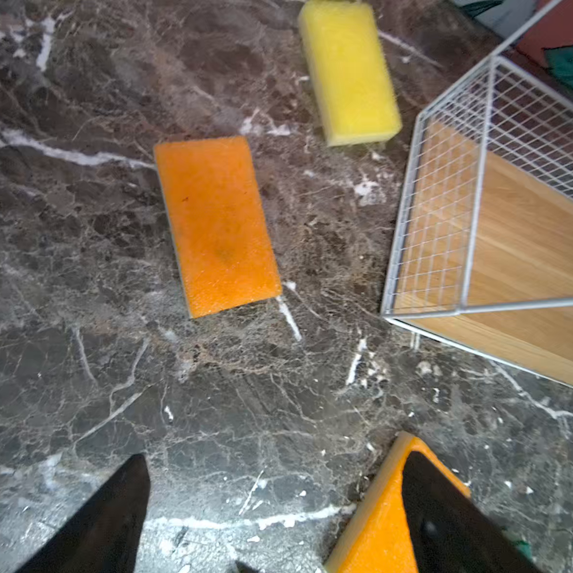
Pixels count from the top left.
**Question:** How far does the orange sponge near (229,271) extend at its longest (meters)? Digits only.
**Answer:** 0.114

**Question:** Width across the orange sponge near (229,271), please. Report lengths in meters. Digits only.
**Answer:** 0.066

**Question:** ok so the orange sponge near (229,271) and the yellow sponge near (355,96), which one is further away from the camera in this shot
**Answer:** yellow sponge

